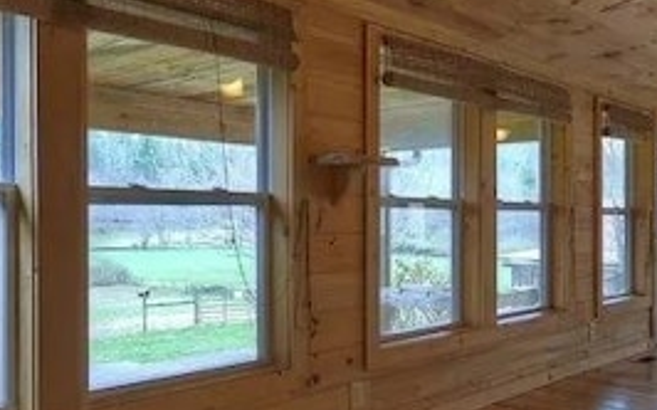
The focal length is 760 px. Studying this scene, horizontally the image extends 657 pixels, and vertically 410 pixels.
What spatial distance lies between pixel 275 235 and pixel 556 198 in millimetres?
2438

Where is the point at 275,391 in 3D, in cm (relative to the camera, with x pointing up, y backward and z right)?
(-80, -327, -22)

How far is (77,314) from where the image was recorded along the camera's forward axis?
271 centimetres

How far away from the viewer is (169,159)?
309 centimetres

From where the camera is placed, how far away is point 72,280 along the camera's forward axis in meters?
2.70

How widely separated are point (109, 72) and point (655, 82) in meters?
4.21

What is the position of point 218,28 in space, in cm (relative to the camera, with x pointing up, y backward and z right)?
(70, -310, -42)

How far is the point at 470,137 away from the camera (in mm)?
4369

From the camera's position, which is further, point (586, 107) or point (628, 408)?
point (586, 107)

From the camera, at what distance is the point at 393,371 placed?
12.6 ft

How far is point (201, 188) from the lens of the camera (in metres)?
3.17

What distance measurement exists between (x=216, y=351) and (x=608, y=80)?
11.8ft

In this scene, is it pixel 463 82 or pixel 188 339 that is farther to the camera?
pixel 463 82

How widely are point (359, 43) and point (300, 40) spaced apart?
0.38 metres

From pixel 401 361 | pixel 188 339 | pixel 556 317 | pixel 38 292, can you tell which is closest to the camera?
pixel 38 292

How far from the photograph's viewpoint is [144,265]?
3007 mm

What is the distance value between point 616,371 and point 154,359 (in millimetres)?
3568

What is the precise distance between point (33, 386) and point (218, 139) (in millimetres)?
1200

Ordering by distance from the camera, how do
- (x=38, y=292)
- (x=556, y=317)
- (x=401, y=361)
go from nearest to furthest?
(x=38, y=292), (x=401, y=361), (x=556, y=317)

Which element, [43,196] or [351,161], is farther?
[351,161]

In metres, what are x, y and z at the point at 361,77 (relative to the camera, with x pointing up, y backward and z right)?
(0.61, -3.66, 0.17)

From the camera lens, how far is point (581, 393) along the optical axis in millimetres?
4618

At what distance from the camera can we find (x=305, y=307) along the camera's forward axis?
338 cm
